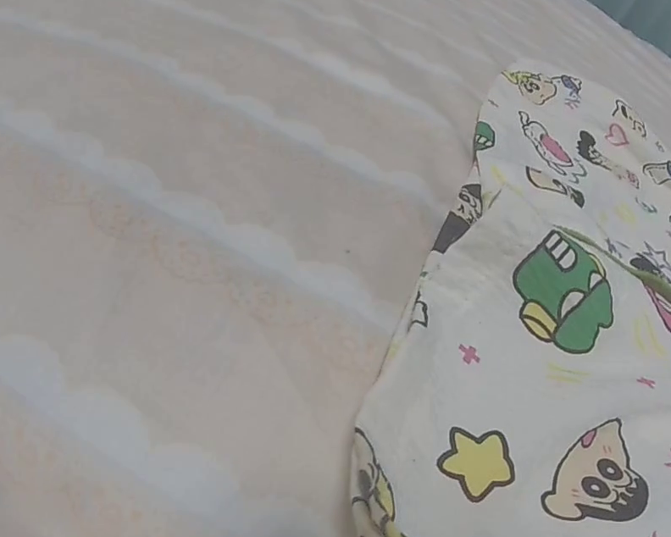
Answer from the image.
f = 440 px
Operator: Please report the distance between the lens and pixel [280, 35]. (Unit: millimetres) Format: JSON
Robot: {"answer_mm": 283}
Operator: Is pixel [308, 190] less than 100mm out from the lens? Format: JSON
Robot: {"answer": false}
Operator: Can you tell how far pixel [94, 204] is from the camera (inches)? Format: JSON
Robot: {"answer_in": 5.9}
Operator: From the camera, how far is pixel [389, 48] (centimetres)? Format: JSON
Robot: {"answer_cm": 31.4}
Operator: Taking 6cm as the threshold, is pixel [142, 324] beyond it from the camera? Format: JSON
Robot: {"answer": true}
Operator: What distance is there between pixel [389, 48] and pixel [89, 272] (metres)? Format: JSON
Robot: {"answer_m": 0.267}
